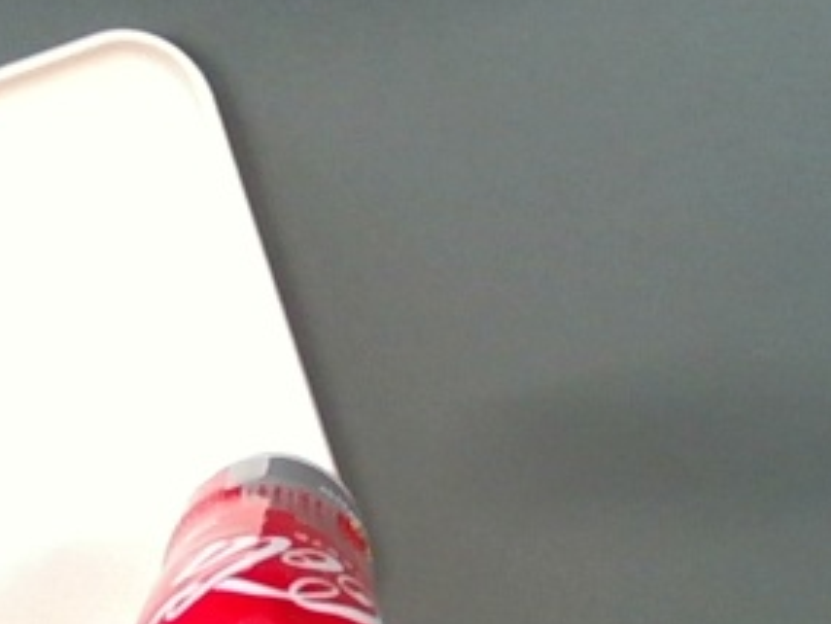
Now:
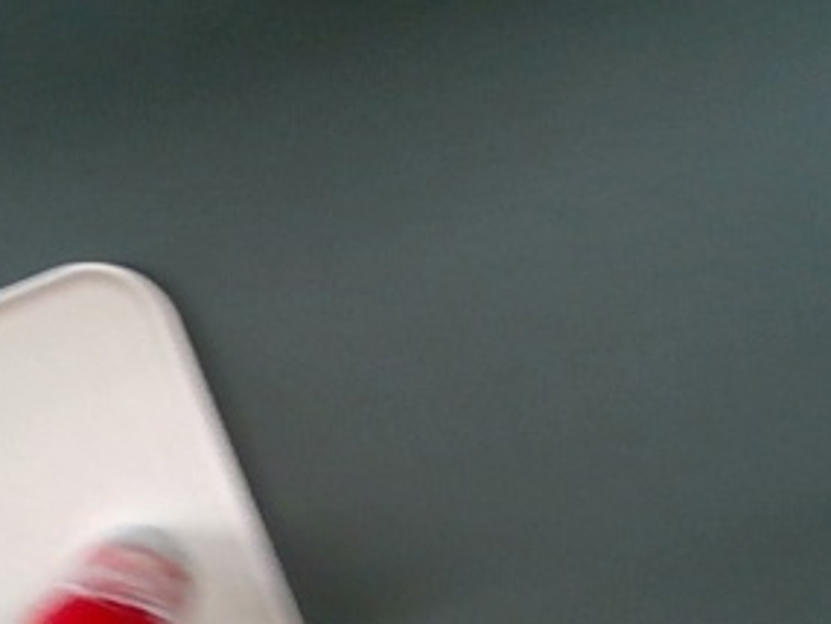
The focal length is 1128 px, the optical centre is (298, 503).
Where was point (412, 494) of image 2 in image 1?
[451, 302]
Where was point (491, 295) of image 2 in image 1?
[551, 94]
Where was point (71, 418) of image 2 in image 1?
[104, 199]
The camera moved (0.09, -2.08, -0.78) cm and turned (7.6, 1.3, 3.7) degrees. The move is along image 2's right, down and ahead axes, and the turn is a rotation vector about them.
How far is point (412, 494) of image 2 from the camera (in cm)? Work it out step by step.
In image 1: (451, 302)
Lens distortion: small
Corrected for the turn = (451, 302) rotated by (-7.6, -1.3, -3.7) degrees = (415, 445)
Disparity in y = 445 - 494 = -49 px
Pixels from centre = 445 - 503 = -58 px
Depth = (focal length * move down - pixels from centre * move ahead) / disparity = (1128 * (-2.08) - (-58) * (-0.78)) / (-49) = (-2346.24 - 45.24) / (-49) = -2391.48 / (-49) = 48.8 cm
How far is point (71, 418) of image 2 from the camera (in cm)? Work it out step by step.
In image 1: (104, 199)
Lens distortion: small
Corrected for the turn = (104, 199) rotated by (-7.6, -1.3, -3.7) degrees = (69, 367)
Disparity in y = 367 - 418 = -51 px
Pixels from centre = 367 - 503 = -136 px
Depth = (focal length * move down - pixels from centre * move ahead) / disparity = (1128 * (-2.08) - (-136) * (-0.78)) / (-51) = (-2346.24 - 106.08) / (-51) = -2452.32 / (-51) = 48.1 cm
